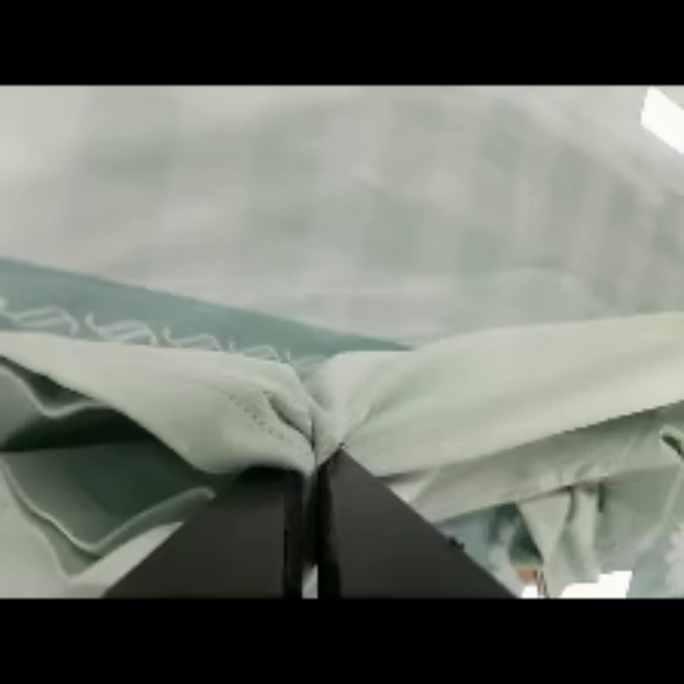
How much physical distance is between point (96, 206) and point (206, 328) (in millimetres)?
71

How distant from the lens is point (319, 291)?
36.3cm

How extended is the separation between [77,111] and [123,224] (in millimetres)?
45

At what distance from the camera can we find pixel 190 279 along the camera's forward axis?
315mm

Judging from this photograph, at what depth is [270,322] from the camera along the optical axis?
34.5 cm

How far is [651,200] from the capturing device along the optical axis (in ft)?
1.858

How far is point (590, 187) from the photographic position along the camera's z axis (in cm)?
51.0

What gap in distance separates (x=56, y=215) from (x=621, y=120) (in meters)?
0.419

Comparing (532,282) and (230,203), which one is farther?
(532,282)

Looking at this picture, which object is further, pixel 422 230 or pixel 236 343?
pixel 422 230

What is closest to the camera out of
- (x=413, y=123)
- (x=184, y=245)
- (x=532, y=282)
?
(x=184, y=245)

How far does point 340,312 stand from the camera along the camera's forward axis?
1.225 ft

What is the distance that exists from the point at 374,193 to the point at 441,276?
7.1cm

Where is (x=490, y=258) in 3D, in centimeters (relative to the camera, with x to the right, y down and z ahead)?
(10.5, -5.9, 44.9)

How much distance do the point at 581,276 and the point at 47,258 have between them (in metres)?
0.377

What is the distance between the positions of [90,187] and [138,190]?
2.0cm

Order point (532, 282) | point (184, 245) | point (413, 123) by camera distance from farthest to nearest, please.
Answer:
point (532, 282), point (413, 123), point (184, 245)

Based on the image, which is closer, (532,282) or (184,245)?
(184,245)

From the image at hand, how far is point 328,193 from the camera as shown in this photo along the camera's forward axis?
35.9cm

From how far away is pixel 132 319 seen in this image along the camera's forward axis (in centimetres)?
30.0

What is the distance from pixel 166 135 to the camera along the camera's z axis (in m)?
0.300

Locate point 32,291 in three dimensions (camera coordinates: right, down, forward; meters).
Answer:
(-0.106, -0.023, 0.273)

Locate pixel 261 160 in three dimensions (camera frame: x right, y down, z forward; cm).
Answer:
(-2.6, -8.7, 33.1)
